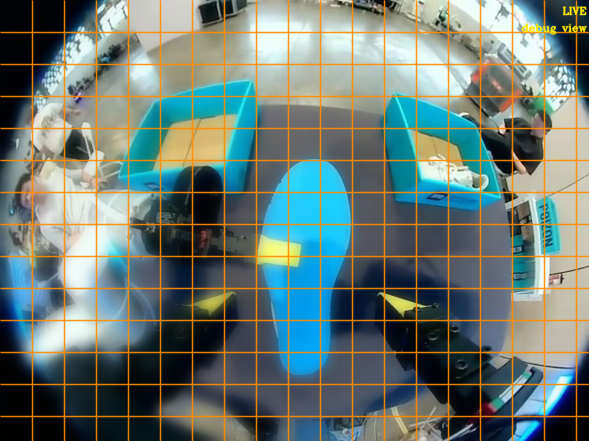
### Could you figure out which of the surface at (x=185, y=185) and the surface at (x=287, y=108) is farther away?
surface at (x=287, y=108)

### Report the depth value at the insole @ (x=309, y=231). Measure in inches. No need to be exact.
7

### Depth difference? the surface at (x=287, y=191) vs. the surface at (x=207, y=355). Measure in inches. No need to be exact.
5

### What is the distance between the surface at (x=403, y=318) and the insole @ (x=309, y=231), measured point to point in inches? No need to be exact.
5

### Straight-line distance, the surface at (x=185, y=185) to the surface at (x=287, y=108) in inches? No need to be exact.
20

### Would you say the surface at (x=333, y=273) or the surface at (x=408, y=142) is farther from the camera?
surface at (x=408, y=142)

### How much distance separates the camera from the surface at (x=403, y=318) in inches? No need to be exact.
3

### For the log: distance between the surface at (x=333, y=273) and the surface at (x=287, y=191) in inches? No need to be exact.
4

